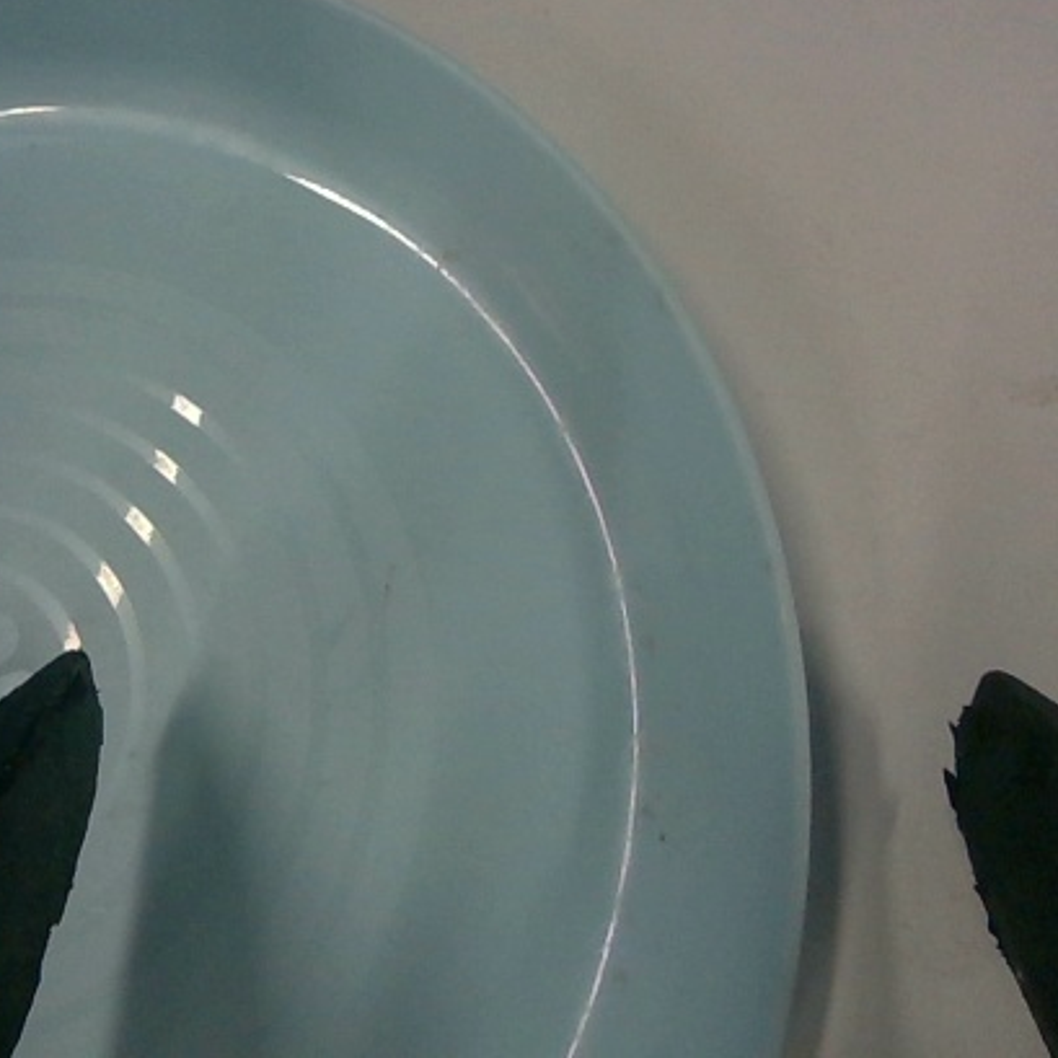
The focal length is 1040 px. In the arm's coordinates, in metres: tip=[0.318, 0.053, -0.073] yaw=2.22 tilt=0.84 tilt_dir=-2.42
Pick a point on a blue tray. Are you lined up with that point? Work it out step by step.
Blue tray: pixel (239, 466)
Where the gripper would land if lowered vertically: (523, 701)
Offset right in the image ≈ -0.033 m
Offset up in the image ≈ 0.026 m
Image right, in the arm's axes = (cos(yaw), sin(yaw)) = (cos(2.22), sin(2.22)) = (-0.605, 0.797)
Image up, in the arm's axes = (-sin(yaw), cos(yaw)) = (-0.797, -0.605)
Move = offset right × image right + offset up × image up = -0.033 × (-0.605, 0.797) + 0.026 × (-0.797, -0.605) = (-0.001, -0.042) m
Target = tip + move = (0.318, 0.053) + (-0.001, -0.042) = (0.317, 0.011) m
Length of the move = √((-0.001)² + (-0.042)²) = 0.042 m
Lined up (within 0.02 m)? 0.042 ≥ 0.02, so no
